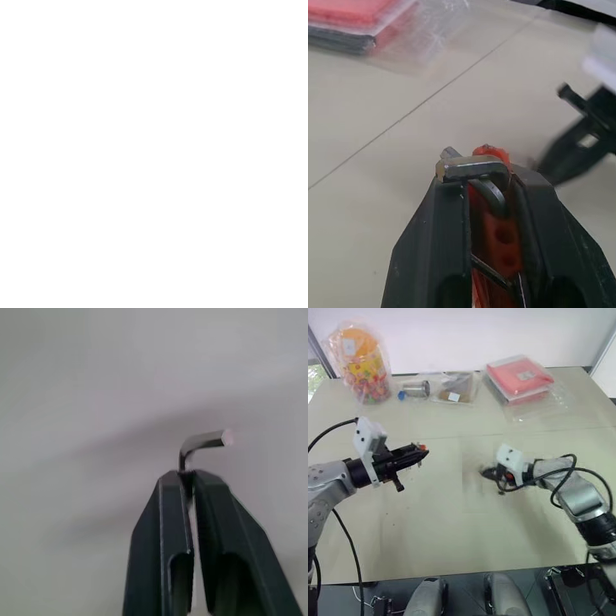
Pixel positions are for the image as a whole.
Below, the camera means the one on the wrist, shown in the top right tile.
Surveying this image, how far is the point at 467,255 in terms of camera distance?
63 millimetres

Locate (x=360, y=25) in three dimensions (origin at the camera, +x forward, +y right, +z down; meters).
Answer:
(0.476, -0.147, -0.185)

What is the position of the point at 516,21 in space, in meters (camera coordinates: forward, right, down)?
(0.655, 0.107, -0.259)

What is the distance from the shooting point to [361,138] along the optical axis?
1.151 feet

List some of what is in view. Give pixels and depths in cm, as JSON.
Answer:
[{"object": "hex key holder", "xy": [496, 231], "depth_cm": 7.8}]

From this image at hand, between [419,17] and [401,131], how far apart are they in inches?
11.84

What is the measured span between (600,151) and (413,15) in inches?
16.82

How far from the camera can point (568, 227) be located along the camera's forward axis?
0.070 m

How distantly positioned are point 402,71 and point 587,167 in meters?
0.302

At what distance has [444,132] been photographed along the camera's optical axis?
1.213 ft

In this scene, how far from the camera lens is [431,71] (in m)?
0.475

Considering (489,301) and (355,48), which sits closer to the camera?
(489,301)

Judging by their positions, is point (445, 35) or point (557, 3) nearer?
point (445, 35)

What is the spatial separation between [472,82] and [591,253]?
41.4 centimetres

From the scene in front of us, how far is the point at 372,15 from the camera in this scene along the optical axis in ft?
1.574

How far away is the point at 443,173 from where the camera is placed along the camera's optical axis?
0.256 feet

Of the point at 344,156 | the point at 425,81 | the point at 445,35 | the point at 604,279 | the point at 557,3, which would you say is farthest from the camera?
the point at 557,3

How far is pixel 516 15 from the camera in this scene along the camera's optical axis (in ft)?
2.234
